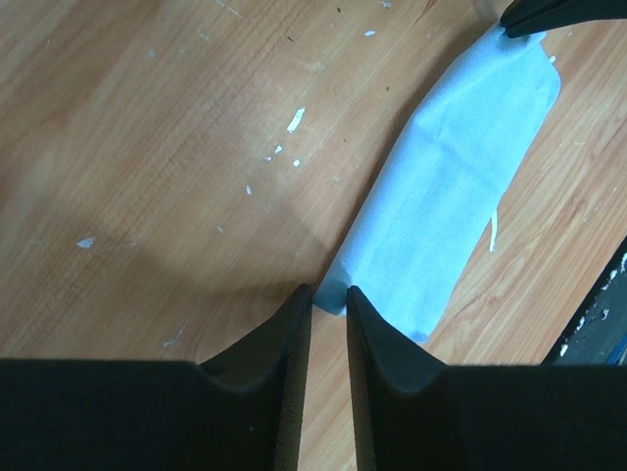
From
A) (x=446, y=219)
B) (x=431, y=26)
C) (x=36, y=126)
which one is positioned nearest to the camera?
(x=36, y=126)

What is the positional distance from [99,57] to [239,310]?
0.083 m

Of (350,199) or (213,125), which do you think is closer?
(213,125)

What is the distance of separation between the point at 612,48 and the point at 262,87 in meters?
0.182

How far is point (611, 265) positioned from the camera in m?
0.256

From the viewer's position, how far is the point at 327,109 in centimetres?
13.8

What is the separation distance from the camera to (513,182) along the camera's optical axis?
0.191 metres

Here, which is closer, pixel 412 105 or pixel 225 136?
pixel 225 136

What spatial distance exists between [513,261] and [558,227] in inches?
1.42

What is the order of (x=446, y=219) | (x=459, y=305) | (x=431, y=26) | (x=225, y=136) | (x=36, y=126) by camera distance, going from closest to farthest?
(x=36, y=126)
(x=225, y=136)
(x=431, y=26)
(x=446, y=219)
(x=459, y=305)

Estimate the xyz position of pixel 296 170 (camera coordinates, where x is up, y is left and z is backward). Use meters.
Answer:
(0.021, 0.005, -0.139)

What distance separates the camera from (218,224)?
131mm

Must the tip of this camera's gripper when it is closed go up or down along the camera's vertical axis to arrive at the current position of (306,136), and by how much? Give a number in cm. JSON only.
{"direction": "up", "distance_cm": 5.2}

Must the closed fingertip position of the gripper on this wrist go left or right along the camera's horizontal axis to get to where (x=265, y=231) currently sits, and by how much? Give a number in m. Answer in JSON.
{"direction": "left", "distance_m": 0.020}

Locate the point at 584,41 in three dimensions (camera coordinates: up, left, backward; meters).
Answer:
(0.088, -0.124, -0.188)

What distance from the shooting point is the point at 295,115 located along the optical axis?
0.438ft

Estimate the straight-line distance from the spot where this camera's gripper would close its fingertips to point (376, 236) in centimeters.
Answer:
2.8

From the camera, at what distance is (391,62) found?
144 mm

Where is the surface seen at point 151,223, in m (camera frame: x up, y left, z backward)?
(0.003, 0.046, -0.122)

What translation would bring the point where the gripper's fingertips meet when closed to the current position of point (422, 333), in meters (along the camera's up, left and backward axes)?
(-0.023, -0.044, -0.036)

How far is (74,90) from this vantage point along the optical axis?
0.105 m

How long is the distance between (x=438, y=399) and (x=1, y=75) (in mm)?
114

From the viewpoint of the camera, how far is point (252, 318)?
0.146m

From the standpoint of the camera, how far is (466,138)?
0.167 m

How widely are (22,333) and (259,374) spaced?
0.081 m

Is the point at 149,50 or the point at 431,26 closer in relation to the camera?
the point at 149,50

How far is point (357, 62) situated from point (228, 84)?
0.145 ft
